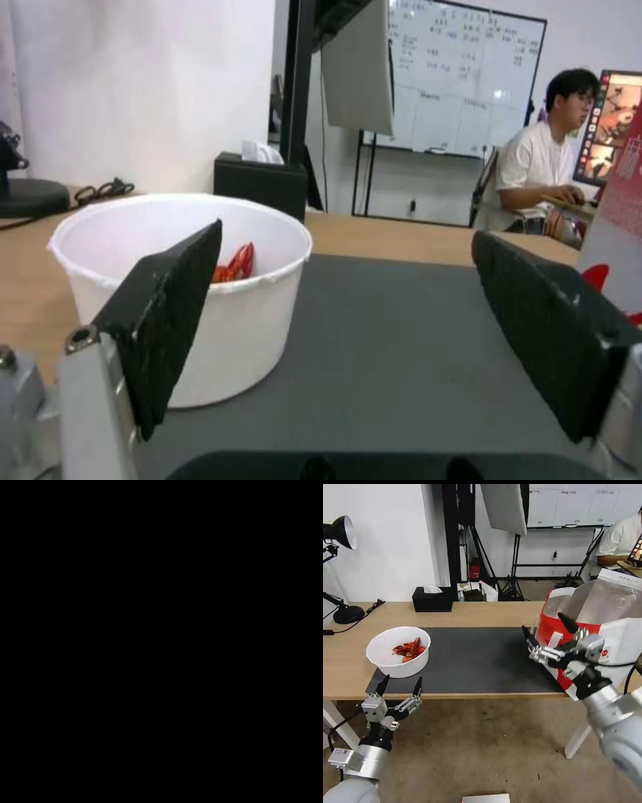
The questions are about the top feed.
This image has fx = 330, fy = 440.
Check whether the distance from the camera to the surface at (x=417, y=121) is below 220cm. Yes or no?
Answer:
No.
